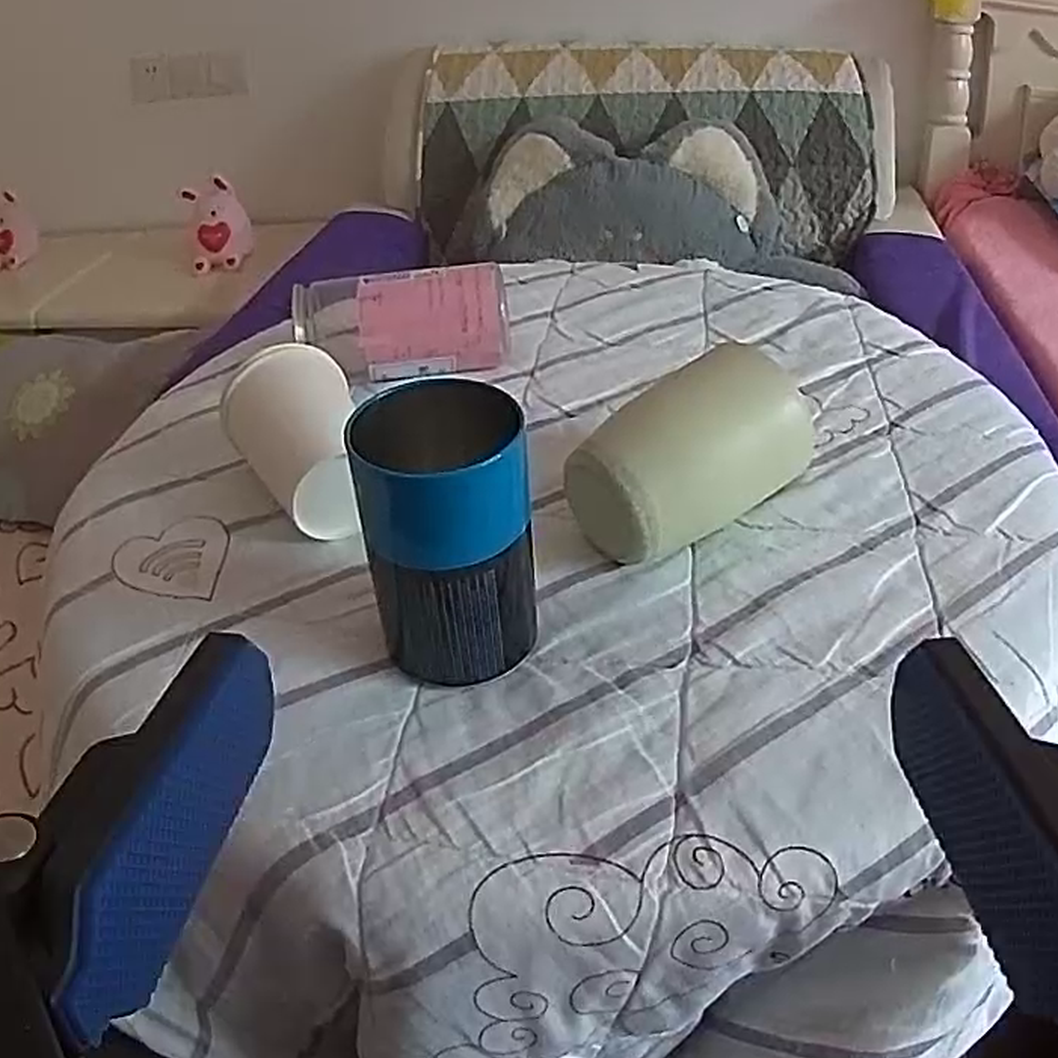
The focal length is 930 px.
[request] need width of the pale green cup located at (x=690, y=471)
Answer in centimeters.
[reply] 7.6 cm
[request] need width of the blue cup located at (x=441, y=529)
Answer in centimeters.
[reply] 6.3 cm
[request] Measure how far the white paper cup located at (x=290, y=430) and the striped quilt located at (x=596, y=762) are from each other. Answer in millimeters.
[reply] Roughly 225 mm in a straight line.
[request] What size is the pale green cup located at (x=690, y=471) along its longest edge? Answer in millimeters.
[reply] Probably 124 mm.
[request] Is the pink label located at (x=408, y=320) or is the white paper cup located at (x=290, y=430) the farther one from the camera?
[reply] The pink label is further.
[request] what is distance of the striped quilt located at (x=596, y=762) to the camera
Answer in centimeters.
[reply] It's about 32.7 cm away.
